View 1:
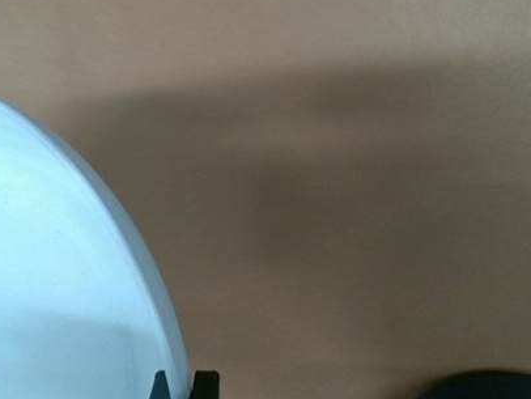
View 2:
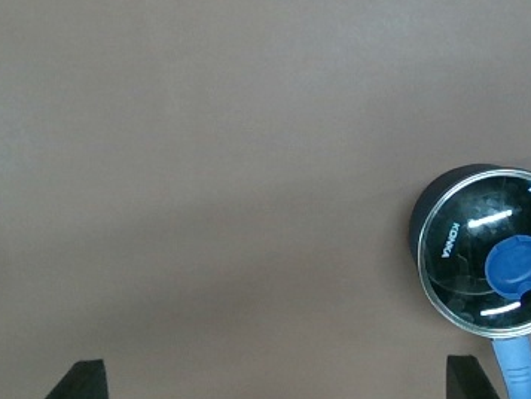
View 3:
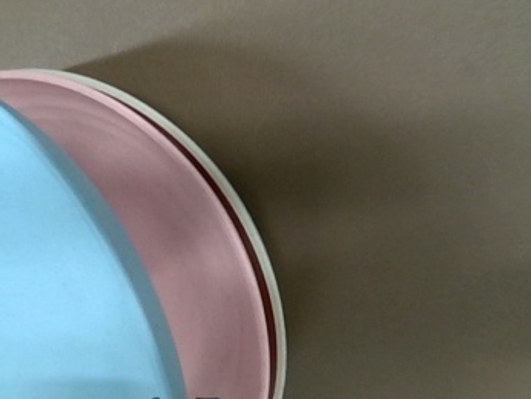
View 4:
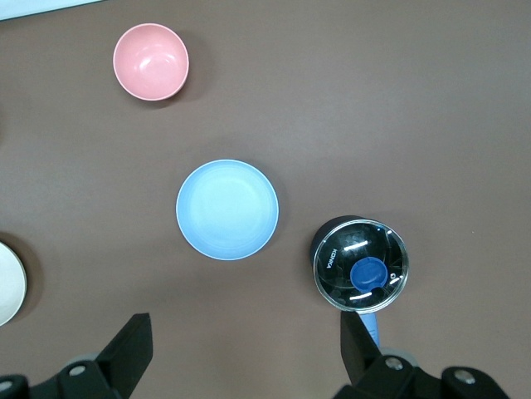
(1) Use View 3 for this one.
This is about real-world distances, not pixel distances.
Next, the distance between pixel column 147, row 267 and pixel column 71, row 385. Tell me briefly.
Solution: I get 4.8 cm.
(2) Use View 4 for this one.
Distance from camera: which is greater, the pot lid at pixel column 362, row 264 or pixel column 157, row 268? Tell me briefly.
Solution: Pixel column 157, row 268, I'd say.
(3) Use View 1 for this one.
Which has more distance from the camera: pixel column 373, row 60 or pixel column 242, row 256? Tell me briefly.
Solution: Pixel column 242, row 256, I'd say.
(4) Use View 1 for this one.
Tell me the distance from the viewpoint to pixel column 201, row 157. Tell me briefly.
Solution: It's roughly 35.5 cm from the lens.
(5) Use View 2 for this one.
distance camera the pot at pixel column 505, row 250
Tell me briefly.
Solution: Approximately 52.2 cm.
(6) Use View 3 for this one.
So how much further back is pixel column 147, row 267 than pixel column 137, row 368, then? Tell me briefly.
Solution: It's 2.9 cm farther away.
